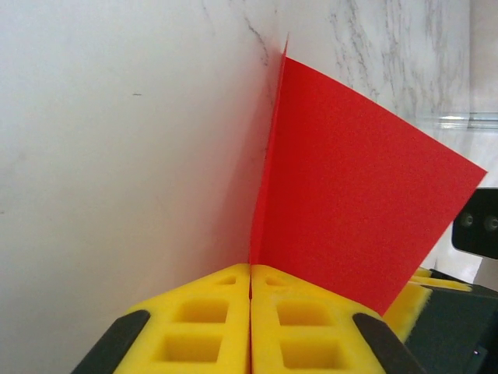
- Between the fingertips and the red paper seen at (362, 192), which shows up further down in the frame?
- the fingertips
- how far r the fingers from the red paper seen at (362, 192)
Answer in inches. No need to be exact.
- approximately 2 inches
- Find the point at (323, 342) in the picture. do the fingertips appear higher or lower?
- higher
